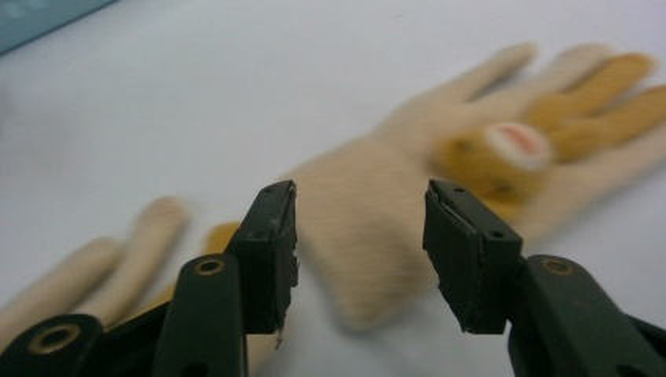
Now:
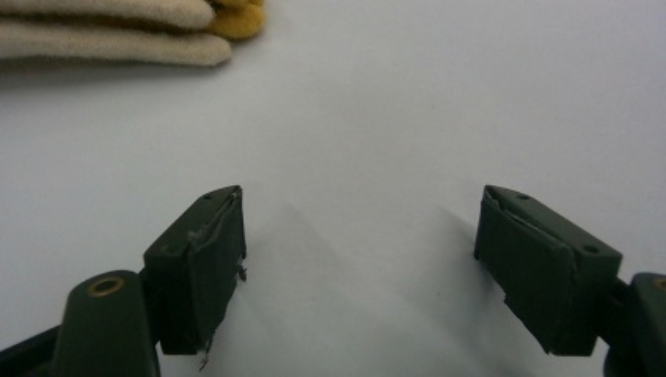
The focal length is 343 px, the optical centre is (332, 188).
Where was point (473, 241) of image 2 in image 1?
on the gripper
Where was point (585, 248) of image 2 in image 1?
on the gripper
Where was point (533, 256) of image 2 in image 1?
on the gripper
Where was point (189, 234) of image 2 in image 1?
on the gripper
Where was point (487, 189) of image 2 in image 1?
on the gripper
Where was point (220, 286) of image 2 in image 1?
on the gripper
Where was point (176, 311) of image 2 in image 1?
on the gripper
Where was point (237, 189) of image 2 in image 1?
on the gripper
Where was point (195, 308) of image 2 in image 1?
on the gripper
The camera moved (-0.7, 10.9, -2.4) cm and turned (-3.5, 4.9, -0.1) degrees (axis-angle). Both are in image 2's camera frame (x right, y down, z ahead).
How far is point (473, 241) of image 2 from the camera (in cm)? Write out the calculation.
In image 1: it moves with the camera, so can't triangulate
Estimated depth ~ 10.1 cm
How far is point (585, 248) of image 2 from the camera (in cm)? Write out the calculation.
In image 1: it moves with the camera, so can't triangulate
Estimated depth ~ 6.2 cm
